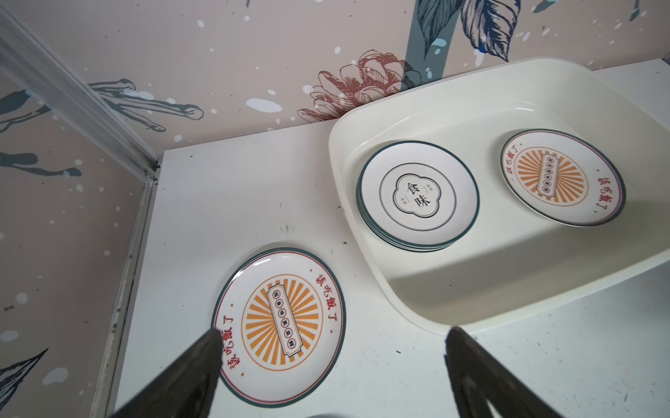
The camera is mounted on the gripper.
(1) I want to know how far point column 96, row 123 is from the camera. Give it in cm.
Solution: 39.2 cm
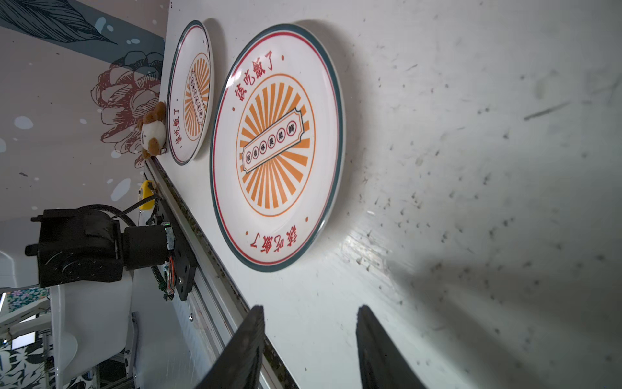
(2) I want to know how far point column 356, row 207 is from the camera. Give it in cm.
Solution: 13.5 cm
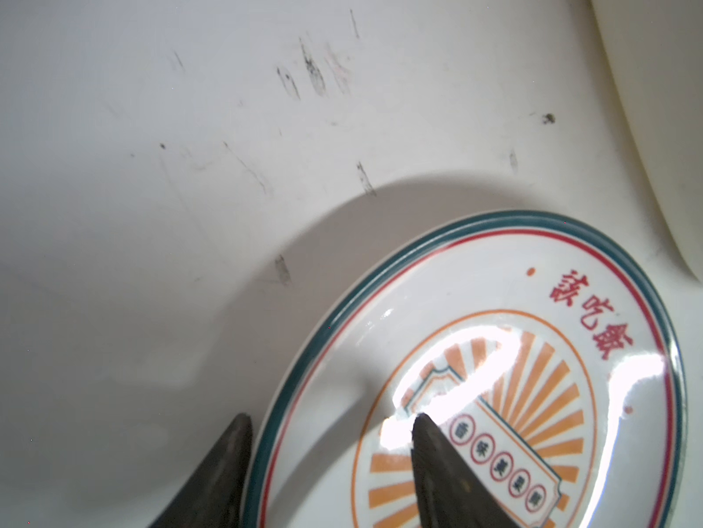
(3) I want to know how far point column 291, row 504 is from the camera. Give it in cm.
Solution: 9.4 cm
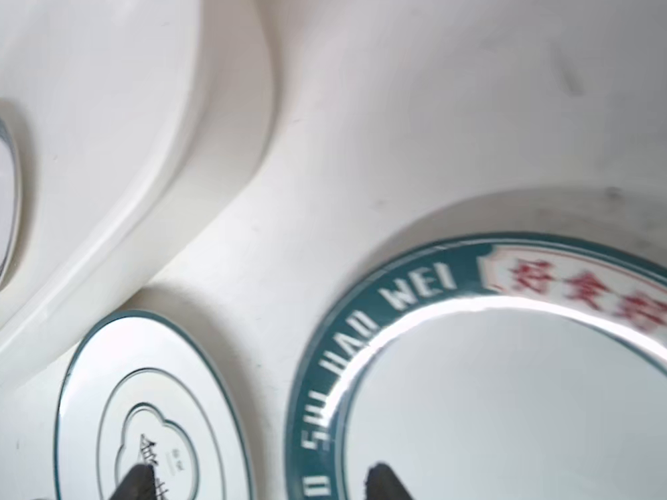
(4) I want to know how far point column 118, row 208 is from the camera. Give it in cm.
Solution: 16.4 cm
